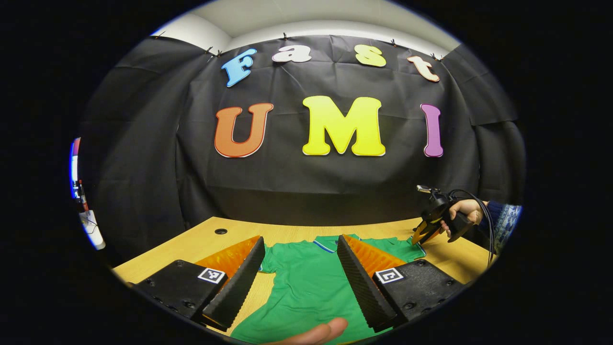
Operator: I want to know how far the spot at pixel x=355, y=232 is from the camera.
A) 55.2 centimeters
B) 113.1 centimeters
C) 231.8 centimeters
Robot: A
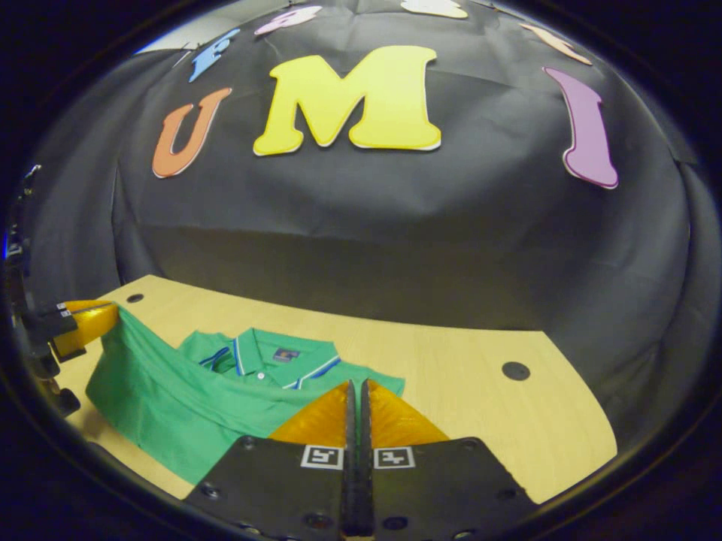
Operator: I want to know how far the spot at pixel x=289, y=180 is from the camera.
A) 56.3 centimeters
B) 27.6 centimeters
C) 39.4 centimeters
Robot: C
